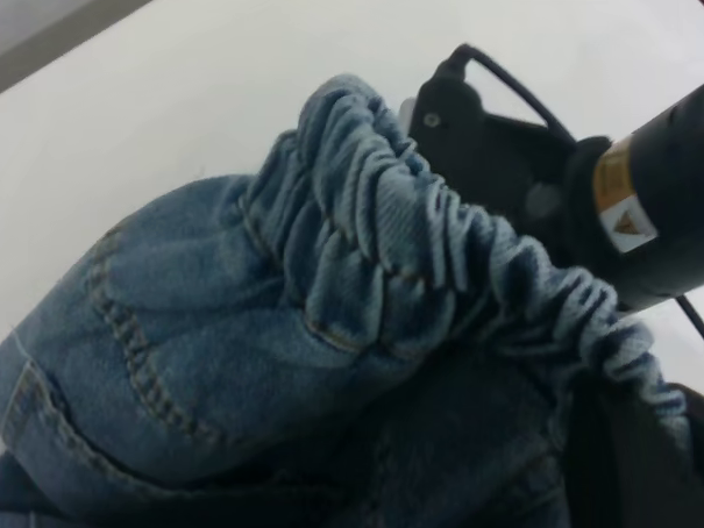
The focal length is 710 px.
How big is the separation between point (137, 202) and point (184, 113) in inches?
2.32

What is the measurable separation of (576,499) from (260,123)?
0.323m

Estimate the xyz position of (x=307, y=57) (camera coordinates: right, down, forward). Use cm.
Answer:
(-2.6, -12.3, 42.8)

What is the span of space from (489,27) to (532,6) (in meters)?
0.044

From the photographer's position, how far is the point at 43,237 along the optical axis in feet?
1.150

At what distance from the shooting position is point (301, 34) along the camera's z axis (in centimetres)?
43.2

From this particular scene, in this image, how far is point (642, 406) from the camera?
0.112 m

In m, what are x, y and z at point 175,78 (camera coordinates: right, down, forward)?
(-0.097, -0.102, 0.398)

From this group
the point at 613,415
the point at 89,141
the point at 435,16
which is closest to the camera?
the point at 613,415

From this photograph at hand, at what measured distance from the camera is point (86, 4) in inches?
16.35

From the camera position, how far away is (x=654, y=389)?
0.110 m

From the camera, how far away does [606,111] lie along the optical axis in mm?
487

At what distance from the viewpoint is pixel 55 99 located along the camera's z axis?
0.377 m

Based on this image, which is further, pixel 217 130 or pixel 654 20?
pixel 654 20

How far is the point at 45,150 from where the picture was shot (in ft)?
1.201

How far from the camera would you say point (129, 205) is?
14.51 inches

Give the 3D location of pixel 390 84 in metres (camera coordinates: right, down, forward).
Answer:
(0.024, -0.111, 0.441)

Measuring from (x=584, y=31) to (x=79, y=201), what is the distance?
0.359 metres

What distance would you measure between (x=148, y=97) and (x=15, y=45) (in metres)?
0.079

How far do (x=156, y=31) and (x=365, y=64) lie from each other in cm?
12.2

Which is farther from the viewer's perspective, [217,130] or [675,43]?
[675,43]

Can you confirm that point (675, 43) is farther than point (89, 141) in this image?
Yes

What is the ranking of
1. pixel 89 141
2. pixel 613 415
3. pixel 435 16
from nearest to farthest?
pixel 613 415 → pixel 89 141 → pixel 435 16
